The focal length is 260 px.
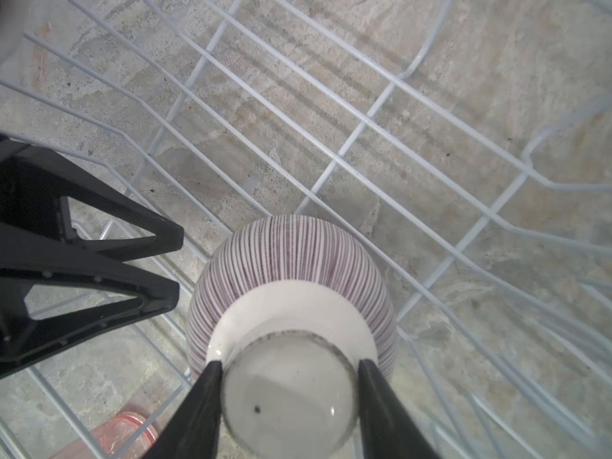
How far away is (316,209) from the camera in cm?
18.1

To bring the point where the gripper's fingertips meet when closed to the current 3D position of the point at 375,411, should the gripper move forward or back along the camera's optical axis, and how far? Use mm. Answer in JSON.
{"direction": "back", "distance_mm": 21}

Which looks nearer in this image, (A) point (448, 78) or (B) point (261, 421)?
(B) point (261, 421)

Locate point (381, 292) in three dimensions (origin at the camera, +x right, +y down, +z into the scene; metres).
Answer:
(0.034, 0.027, 0.118)

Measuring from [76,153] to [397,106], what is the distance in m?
0.262

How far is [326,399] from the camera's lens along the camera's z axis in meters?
0.088

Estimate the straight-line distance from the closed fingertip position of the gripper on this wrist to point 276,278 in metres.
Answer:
0.034

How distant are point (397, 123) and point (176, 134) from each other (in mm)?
163

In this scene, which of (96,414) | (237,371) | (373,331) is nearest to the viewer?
(237,371)

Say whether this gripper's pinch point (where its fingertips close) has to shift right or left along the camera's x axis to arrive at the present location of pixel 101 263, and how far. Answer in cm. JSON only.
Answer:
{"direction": "left", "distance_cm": 7.4}

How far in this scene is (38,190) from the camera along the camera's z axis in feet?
0.384

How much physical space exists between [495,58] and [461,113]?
3.3 cm

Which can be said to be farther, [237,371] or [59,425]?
[59,425]

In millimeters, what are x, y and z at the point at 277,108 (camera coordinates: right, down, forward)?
(-21, -81, 182)

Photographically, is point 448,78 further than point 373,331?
Yes

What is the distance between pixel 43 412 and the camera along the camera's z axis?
234mm

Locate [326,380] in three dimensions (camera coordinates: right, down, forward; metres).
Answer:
(0.007, 0.048, 0.087)

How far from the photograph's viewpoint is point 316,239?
0.116 metres

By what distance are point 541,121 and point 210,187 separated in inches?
8.42

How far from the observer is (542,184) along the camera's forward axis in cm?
15.9

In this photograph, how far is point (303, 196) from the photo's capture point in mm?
182

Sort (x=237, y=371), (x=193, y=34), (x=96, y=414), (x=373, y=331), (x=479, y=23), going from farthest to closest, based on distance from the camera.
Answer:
(x=96, y=414), (x=193, y=34), (x=479, y=23), (x=373, y=331), (x=237, y=371)

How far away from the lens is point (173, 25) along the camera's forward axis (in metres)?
0.189

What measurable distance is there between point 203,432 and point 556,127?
218mm

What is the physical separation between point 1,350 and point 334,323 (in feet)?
0.421

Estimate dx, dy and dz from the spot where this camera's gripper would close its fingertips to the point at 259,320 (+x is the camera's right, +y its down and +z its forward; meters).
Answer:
(-0.010, -0.018, 0.002)

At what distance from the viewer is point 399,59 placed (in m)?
0.168
